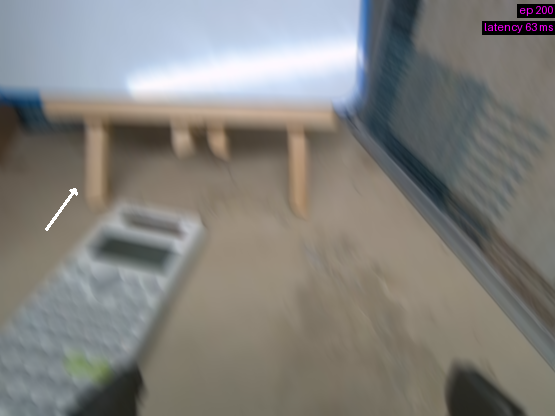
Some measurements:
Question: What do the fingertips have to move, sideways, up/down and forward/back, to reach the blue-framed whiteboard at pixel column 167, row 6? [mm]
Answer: left 99 mm, up 102 mm, forward 219 mm

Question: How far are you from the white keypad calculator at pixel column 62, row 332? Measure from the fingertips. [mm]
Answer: 169 mm

